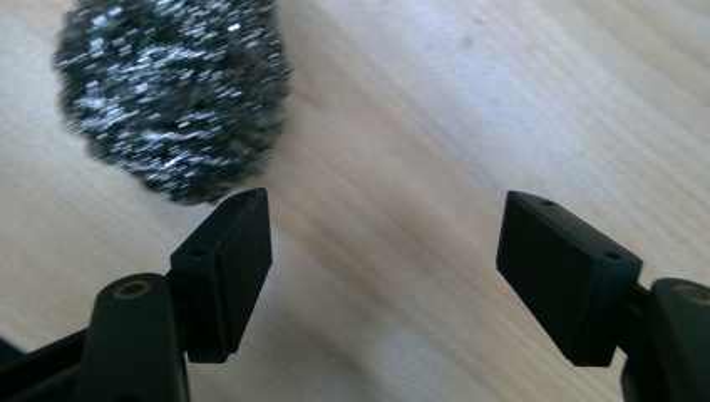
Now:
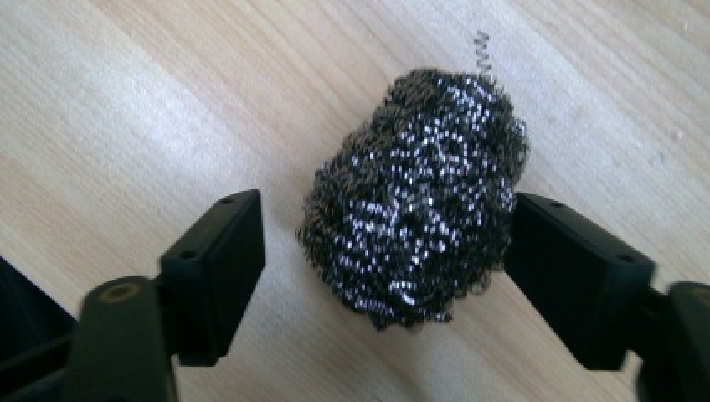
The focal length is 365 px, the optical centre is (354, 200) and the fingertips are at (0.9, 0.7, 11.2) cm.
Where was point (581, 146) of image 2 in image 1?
[392, 32]
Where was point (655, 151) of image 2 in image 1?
[462, 35]
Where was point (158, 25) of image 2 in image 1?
out of view
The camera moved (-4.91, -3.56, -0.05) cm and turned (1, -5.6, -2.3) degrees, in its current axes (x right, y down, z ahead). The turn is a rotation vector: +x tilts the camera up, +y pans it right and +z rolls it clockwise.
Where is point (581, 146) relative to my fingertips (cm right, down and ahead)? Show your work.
Same point in image 1: (392, 32)
Lens distortion: small
Without the rotation = (392, 32) rotated by (-1, 5.6, 2.3) degrees = (435, 39)
Parallax in x = 435 - 581 = -146 px
Pixels from centre = 435 - 354 = 81 px
Depth = (focal length * move right - pixels from centre * move ahead) / parallax = (365 * (-4.91) - 81 * (-0.05)) / (-146) = (-1792.15 - (-4.05)) / (-146) = -1788.1 / (-146) = 12.2 cm
Right of the camera = (x - centre x) * depth / focal length = (581 - 354) * 12.2 / 365 = 7.6 cm
Down from the camera = (y - centre y) * depth / focal length = (146 - 200) * 12.2 / 365 = -1.8 cm
Offset = (right, down, depth) - fingertips = (7.6, -1.8, 12.2) - (0.9, 0.7, 11.2) = (6.7, -2.5, 1.0) cm
Between the fingers? no
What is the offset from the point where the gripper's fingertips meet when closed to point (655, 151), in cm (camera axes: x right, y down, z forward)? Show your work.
Same point in image 1: (462, 35)
Lens distortion: small
Without the rotation = (462, 35) rotated by (-1, 5.6, 2.3) degrees = (508, 42)
Parallax in x = 508 - 655 = -147 px
Pixels from centre = 508 - 354 = 154 px
Depth = (focal length * move right - pixels from centre * move ahead) / parallax = (365 * (-4.91) - 154 * (-0.05)) / (-147) = (-1792.15 - (-7.7)) / (-147) = -1784.45 / (-147) = 12.1 cm
Right of the camera = (x - centre x) * depth / focal length = (655 - 354) * 12.1 / 365 = 10.0 cm
Down from the camera = (y - centre y) * depth / focal length = (151 - 200) * 12.1 / 365 = -1.6 cm
Offset = (right, down, depth) - fingertips = (10.0, -1.6, 12.1) - (0.9, 0.7, 11.2) = (9.1, -2.3, 0.9) cm
Between the fingers? no
